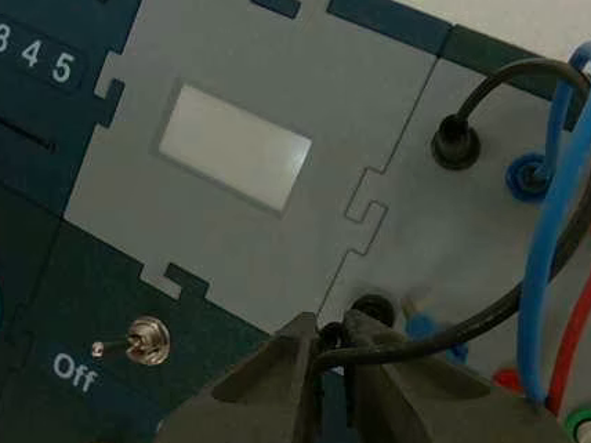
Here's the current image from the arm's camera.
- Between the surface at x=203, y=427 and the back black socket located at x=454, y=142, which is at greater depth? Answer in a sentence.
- Of the surface at x=203, y=427 and the back black socket located at x=454, y=142, the camera is farther from the back black socket located at x=454, y=142.
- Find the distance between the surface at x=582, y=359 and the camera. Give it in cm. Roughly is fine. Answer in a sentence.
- The distance from the camera to the surface at x=582, y=359 is 16 cm.
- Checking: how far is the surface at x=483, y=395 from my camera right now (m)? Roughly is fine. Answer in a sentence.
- Looking through the camera, the surface at x=483, y=395 is about 0.09 m away.
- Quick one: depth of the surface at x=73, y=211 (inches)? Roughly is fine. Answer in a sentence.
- Seen from the camera, the surface at x=73, y=211 lies at a depth of 8 in.
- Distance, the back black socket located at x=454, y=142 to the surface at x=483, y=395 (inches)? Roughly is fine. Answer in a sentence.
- The back black socket located at x=454, y=142 and the surface at x=483, y=395 are 4 in apart.
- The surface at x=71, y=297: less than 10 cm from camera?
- no
